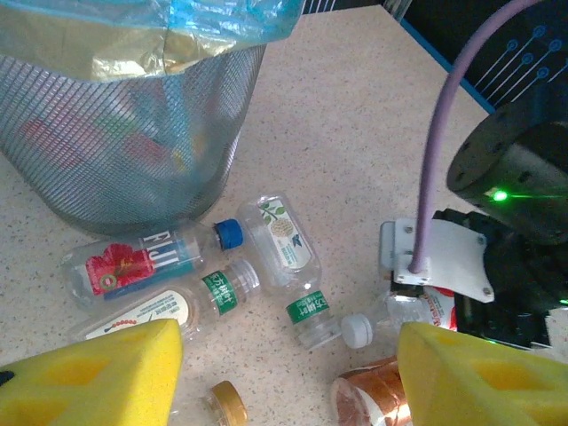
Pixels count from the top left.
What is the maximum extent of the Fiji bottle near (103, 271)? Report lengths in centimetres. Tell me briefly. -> The span of the Fiji bottle near (103, 271) along its longest direction is 16.1 cm.
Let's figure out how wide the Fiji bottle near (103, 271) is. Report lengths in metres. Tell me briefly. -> Width-wise, the Fiji bottle near (103, 271) comes in at 0.047 m.
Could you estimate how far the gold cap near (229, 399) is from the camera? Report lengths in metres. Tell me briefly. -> Seen from the camera, the gold cap near (229, 399) lies at a depth of 0.281 m.
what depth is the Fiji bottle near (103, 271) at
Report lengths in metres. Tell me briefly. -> The estimated depth of the Fiji bottle near (103, 271) from the camera is 0.294 m.
